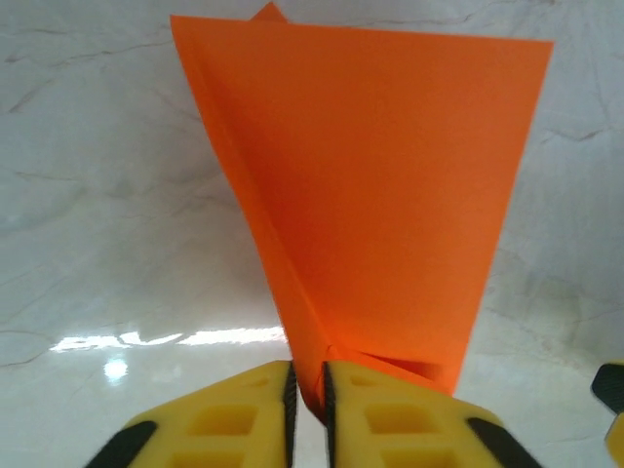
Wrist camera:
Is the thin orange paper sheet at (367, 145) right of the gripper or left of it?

To bring the tool in line with the thin orange paper sheet, nudge it right.

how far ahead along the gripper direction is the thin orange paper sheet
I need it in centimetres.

Ignoring sideways offset, the thin orange paper sheet is ahead of the fingertips along the gripper's pointing direction by 5.9 centimetres.

